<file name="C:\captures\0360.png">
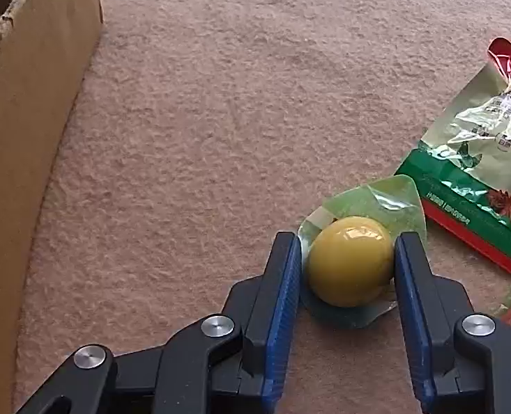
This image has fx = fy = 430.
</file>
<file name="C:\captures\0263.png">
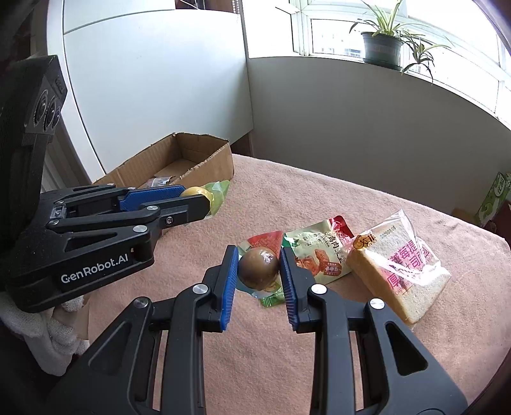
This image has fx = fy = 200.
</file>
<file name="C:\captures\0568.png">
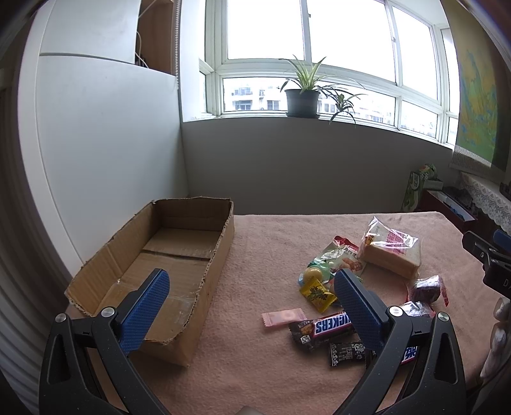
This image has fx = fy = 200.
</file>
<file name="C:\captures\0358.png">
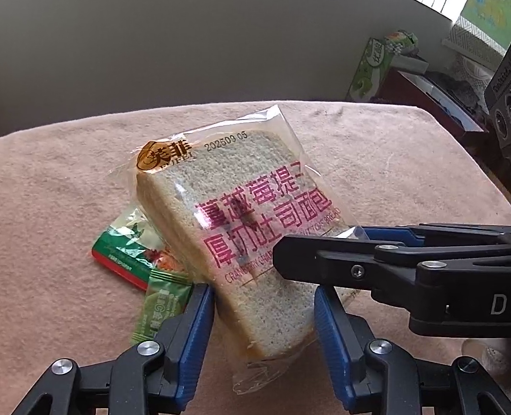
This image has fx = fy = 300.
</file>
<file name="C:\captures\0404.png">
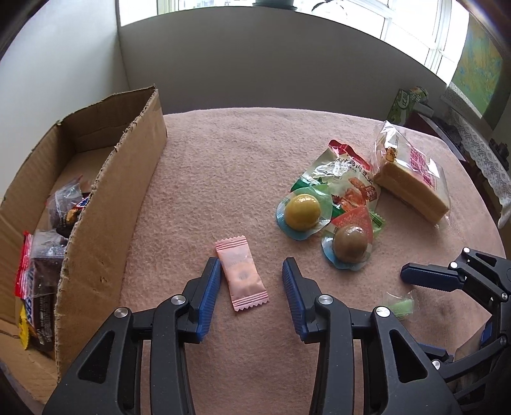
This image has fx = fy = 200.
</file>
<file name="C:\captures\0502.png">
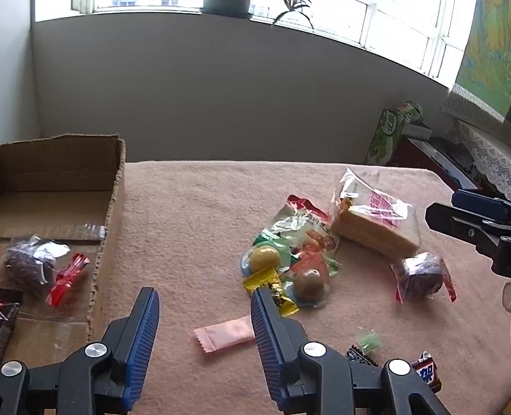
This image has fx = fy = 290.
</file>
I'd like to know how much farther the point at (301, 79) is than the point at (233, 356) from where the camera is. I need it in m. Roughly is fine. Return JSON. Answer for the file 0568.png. {"value_m": 0.53}
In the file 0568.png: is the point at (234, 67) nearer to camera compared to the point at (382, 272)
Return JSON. {"value": false}
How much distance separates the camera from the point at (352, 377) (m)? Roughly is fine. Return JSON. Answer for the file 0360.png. {"value_m": 0.11}
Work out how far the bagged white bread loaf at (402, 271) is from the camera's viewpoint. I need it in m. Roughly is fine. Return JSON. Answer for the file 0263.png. {"value_m": 0.13}
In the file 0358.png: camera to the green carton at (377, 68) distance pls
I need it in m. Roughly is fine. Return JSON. {"value_m": 0.77}
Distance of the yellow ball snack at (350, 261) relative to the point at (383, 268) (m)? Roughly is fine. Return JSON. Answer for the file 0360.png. {"value_m": 0.01}
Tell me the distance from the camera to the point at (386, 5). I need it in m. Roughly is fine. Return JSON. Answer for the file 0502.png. {"value_m": 1.39}
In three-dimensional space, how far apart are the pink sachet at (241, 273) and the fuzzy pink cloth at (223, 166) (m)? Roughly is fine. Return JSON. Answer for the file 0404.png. {"value_m": 0.10}
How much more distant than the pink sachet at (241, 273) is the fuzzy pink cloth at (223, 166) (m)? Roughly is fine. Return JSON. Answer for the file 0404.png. {"value_m": 0.06}
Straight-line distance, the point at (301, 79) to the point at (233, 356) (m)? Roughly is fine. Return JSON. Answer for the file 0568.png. {"value_m": 0.88}
